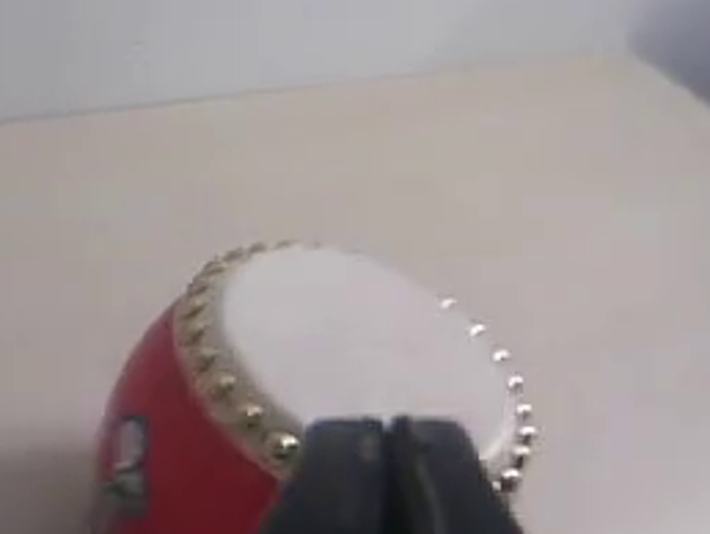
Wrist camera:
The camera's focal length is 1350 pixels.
Question: point column 160, row 417 or point column 667, row 166 nearer to camera
Answer: point column 160, row 417

Question: Quick one: depth of point column 438, row 518? Roughly is fine.
Answer: ~97 mm

Question: What distance separates point column 361, row 532 from the camera? Roughly is fine.
Answer: ~96 mm

Question: I'd like to know the distance between point column 438, row 518 and point column 290, row 75. Roughly is fine.
Answer: ~698 mm

Question: What's the z-distance of point column 433, row 229 from the camera? Roughly is fine.
Answer: ~732 mm

Question: At what distance from the camera does point column 290, row 75 appear? Roughly is fine.
Answer: ~782 mm

Question: How far away does point column 601, row 375 sit from the point where this was shot? Roughly is fine.
Answer: ~683 mm

